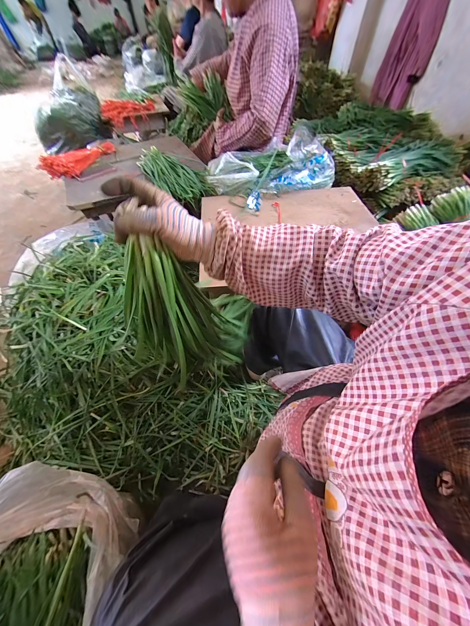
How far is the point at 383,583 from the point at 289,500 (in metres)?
0.074

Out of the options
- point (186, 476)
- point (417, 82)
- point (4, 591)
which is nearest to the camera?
point (4, 591)

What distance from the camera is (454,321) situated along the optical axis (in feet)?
0.522

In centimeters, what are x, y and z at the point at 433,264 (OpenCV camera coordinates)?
(17.3, -4.3, 18.8)

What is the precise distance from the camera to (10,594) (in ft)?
1.187

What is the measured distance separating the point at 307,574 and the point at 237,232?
1.114 feet

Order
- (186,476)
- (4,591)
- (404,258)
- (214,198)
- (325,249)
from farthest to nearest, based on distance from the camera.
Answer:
(214,198) > (186,476) > (4,591) > (325,249) > (404,258)

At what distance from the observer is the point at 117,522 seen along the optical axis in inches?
16.57

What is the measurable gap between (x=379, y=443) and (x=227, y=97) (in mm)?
1391

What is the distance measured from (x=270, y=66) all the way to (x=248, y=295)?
41.05 inches

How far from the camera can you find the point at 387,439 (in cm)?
14.2

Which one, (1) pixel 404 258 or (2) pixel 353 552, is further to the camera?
(1) pixel 404 258

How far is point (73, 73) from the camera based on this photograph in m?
1.621

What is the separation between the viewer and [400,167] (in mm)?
939

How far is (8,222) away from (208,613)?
2253mm

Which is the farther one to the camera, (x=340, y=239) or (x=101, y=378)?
(x=101, y=378)

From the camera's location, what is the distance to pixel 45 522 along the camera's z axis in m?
0.420

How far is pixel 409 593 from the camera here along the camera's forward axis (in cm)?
13.1

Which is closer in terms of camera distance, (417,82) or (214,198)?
(214,198)

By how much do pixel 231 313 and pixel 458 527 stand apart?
44.8 cm

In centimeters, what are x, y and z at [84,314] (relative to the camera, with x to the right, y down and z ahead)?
(-44.5, 0.5, 63.6)

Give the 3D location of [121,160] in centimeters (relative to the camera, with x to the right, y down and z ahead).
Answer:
(-54.3, -72.8, 102.8)

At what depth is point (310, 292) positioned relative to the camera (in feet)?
1.027
